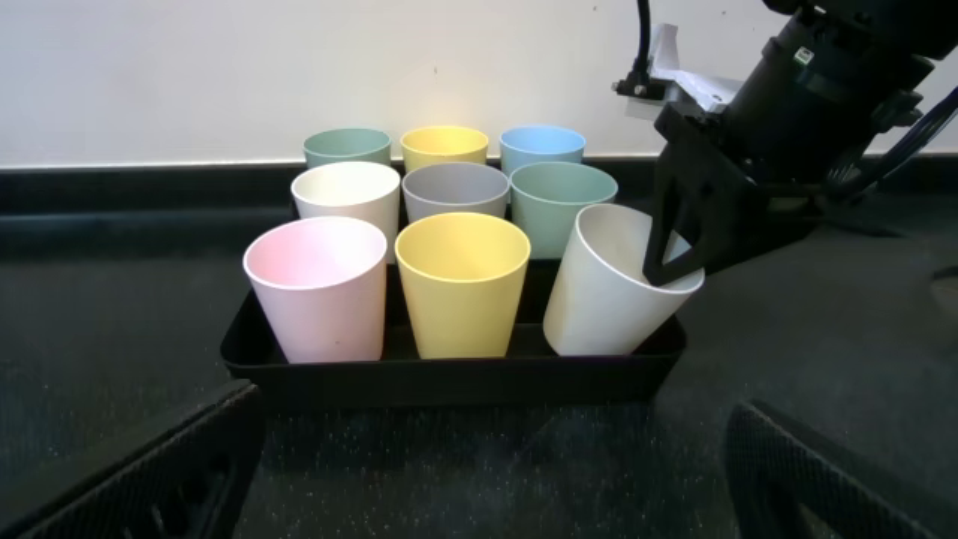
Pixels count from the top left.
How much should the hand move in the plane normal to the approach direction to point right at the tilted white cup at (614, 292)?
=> right: 2.6 inches, then down: 2.0 inches
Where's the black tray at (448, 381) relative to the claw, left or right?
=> left
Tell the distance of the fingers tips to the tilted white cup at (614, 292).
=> approx. 7.1 inches
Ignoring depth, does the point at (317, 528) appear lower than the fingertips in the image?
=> yes
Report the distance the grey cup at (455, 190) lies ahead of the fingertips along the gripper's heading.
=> approx. 11.9 inches
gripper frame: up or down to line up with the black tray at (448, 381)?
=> down
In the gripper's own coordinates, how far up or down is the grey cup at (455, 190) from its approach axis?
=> down: 1.7 inches
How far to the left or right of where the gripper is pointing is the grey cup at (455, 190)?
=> left: 1.2 inches
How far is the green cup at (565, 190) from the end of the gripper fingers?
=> approx. 12.9 inches
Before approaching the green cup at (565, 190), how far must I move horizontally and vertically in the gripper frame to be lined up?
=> right: 2.3 inches, then down: 1.8 inches
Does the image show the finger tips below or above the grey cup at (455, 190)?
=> below
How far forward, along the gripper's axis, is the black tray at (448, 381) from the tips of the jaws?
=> approx. 5.9 inches
